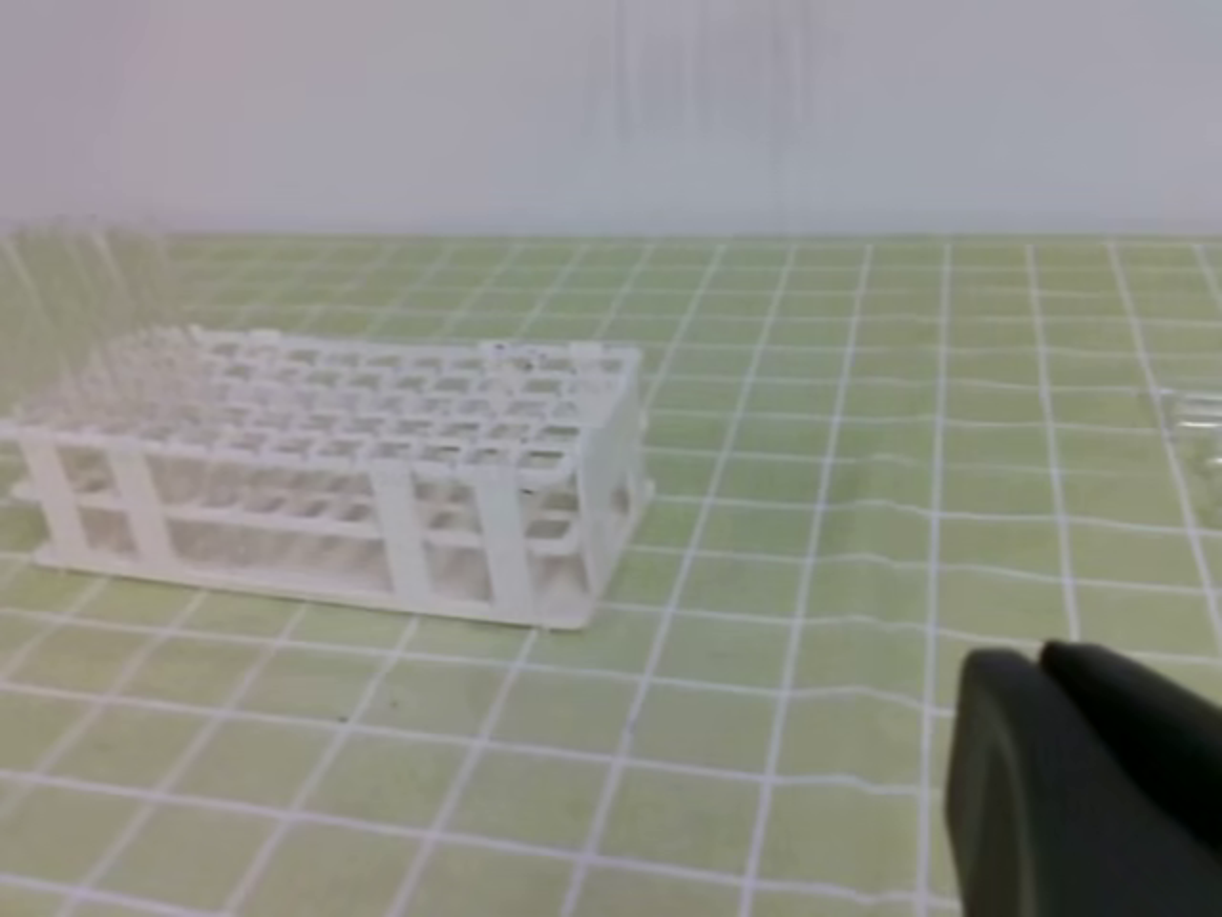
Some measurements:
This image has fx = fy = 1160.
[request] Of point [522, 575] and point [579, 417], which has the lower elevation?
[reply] point [522, 575]
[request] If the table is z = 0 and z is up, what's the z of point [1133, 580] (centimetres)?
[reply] 0.0 cm
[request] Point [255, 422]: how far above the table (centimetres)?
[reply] 6.1 cm
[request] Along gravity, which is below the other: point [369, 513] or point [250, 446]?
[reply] point [369, 513]
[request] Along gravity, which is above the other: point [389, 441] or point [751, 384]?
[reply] point [389, 441]
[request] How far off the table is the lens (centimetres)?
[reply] 26.9 cm
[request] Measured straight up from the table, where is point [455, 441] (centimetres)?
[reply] 6.4 cm
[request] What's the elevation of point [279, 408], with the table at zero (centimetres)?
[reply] 6.1 cm
